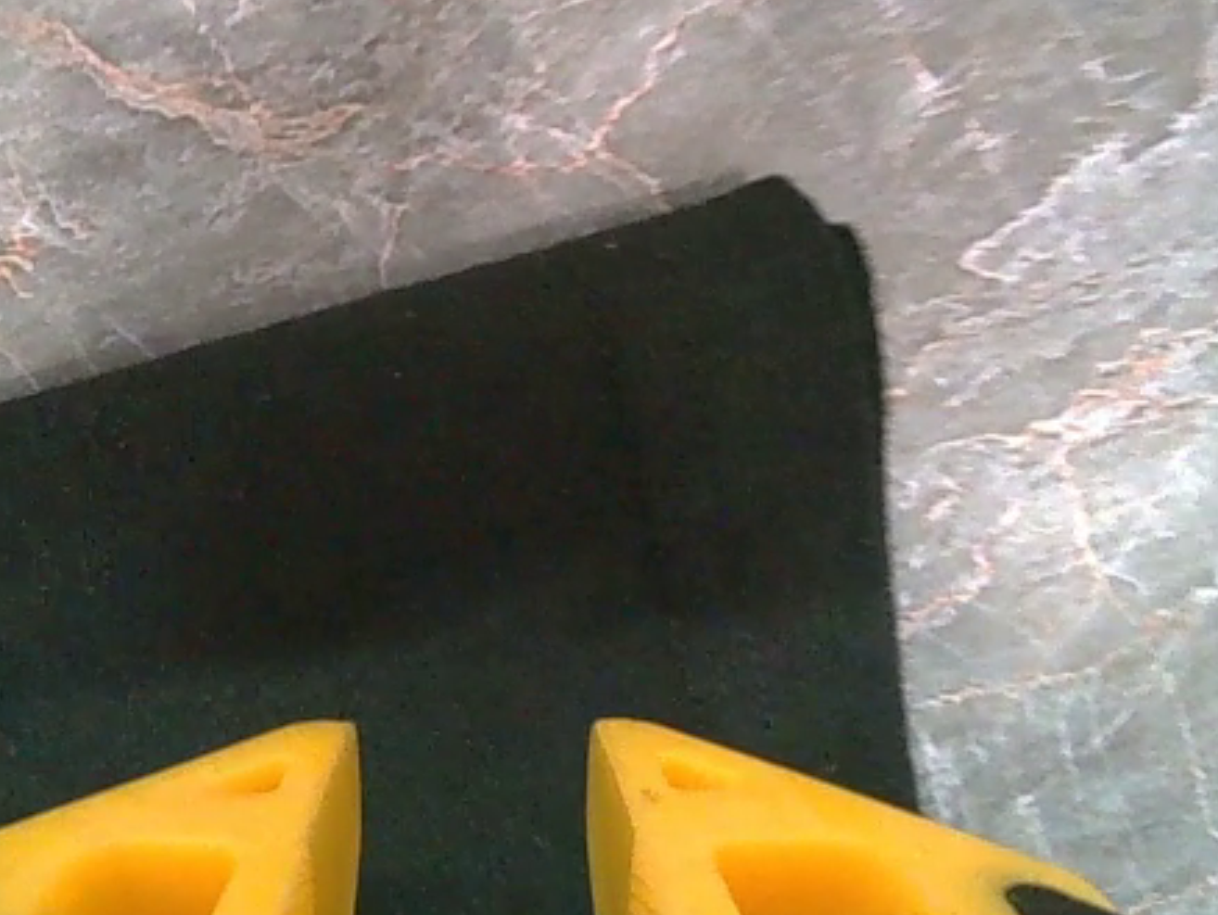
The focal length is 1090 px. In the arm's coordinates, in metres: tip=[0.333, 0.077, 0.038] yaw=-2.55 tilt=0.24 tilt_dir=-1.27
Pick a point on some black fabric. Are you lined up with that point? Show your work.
Black fabric: at (490, 510)
Where the gripper would land: (462, 654)
Gap right in the picture ≈ 0.003 m
Gap up in the picture ≈ 0.016 m
Picture right, in the arm's axes = (cos(yaw), sin(yaw)) = (cos(-2.55), sin(-2.55)) = (-0.830, -0.558)
Picture up, in the arm's axes = (-sin(yaw), cos(yaw)) = (0.558, -0.830)
Move = gap right × picture right + gap up × picture up = 0.003 × (-0.830, -0.558) + 0.016 × (0.558, -0.830) = (0.006, -0.015) m
Goal = tip + move = (0.333, 0.077) + (0.006, -0.015) = (0.339, 0.062) m
Distance to move = √(0.006² + (-0.015)²) = 0.016 m
Lined up (within 0.02 m)? 0.016 < 0.02, so yes
